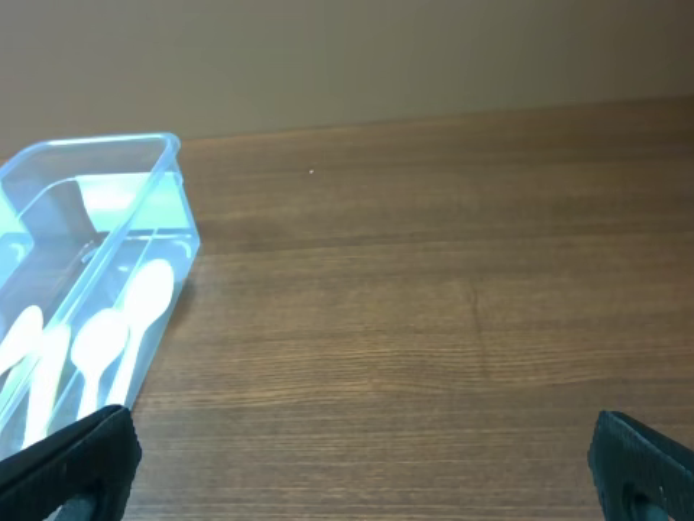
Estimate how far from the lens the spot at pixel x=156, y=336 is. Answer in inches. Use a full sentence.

The distance from the camera to the spot at pixel x=156, y=336 is 13.5 inches.

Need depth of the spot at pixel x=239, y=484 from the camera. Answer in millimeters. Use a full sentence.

From the viewpoint of this photo, the spot at pixel x=239, y=484 is 261 millimeters away.

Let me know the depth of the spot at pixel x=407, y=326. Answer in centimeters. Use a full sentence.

Relative to the camera, the spot at pixel x=407, y=326 sits at a depth of 33.4 centimeters.

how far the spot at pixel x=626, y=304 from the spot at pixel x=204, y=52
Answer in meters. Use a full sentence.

The distance separating the spot at pixel x=626, y=304 and the spot at pixel x=204, y=52 is roughly 0.485 meters.

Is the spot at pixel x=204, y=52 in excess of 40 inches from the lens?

no

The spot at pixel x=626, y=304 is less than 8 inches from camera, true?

no

